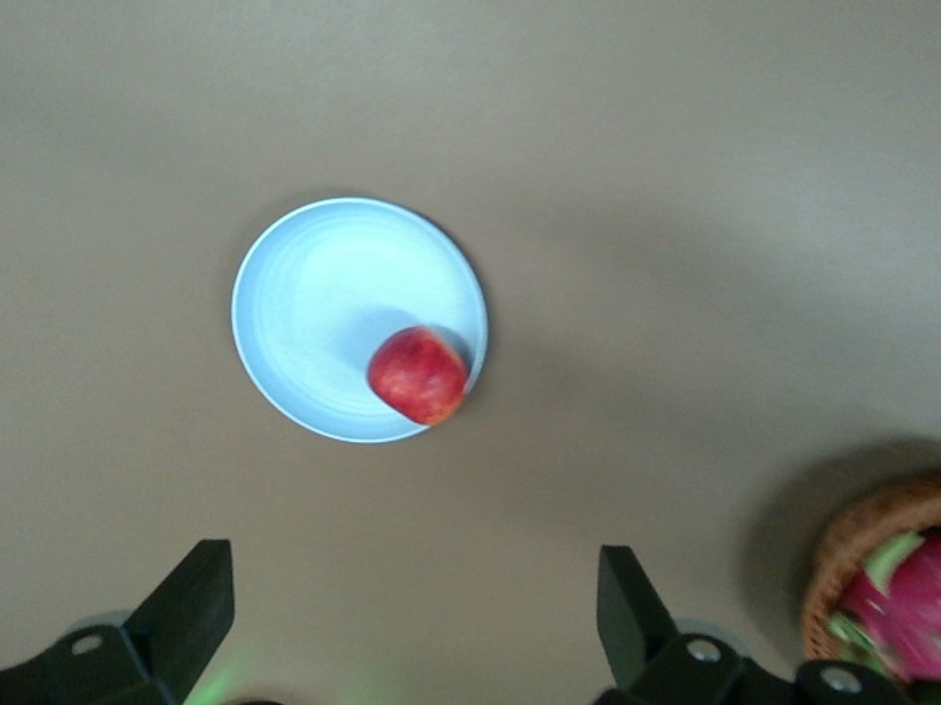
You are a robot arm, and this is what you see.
how far ahead of the gripper tips is the blue plate at (348, 271) along its axis
Answer in a sentence.
The forward offset of the blue plate at (348, 271) from the gripper's fingertips along the gripper's axis is 332 mm.

How much do the fingers need to go left or right to get in line with the apple at (415, 372)? Answer in a sentence.
The off-center distance of the apple at (415, 372) from the gripper centerline is 19 mm left.

In the wrist view, how should the gripper be shifted to sit in line with the blue plate at (348, 271)? Answer in a sentence.
Lining up the fingers on the blue plate at (348, 271) means moving them 74 mm left and 92 mm up.

How far back from the lens is the apple at (415, 372)? Answer in a sentence.
From the lens, the apple at (415, 372) is about 454 mm away.

